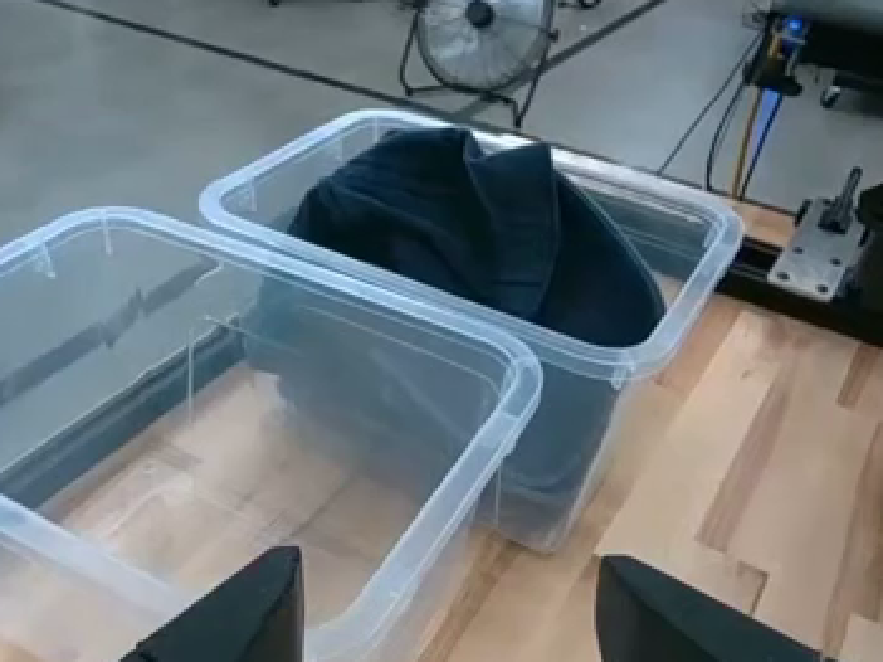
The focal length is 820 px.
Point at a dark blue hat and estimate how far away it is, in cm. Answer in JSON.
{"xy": [471, 225], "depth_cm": 46.3}
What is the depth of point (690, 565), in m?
0.45
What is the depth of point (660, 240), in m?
0.47
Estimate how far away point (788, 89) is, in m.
0.94
